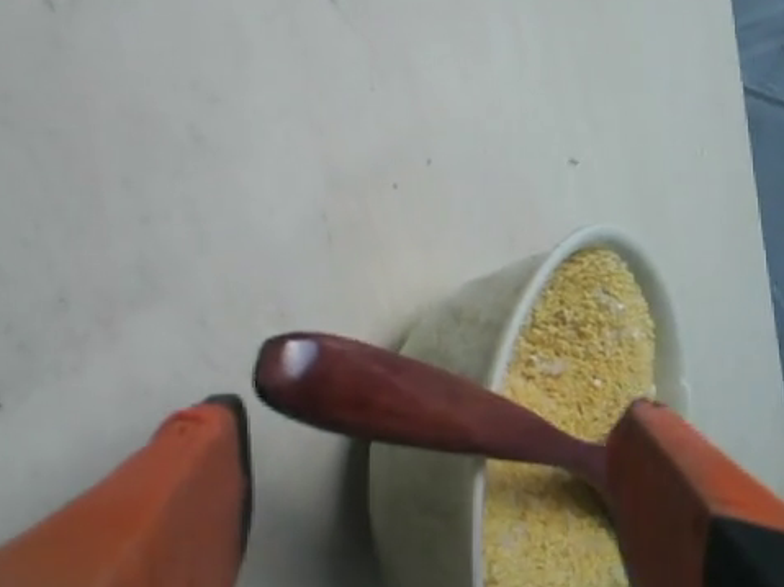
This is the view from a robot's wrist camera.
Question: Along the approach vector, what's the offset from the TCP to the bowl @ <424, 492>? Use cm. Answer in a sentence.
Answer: Only counting the approach direction, the bowl @ <424, 492> is forward of the fingertip plane by 4.0 cm.

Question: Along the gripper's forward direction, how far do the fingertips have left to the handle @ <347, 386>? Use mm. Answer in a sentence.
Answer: Depth-wise, along the approach, the handle @ <347, 386> lies in front of the fingers by 6 mm.

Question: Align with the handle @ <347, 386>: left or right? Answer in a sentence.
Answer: Relative to my fingers, the handle @ <347, 386> is on my left.

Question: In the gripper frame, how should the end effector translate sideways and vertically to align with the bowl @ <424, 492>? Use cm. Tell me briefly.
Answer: Move the gripper 0.3 cm left and 3.8 cm down.

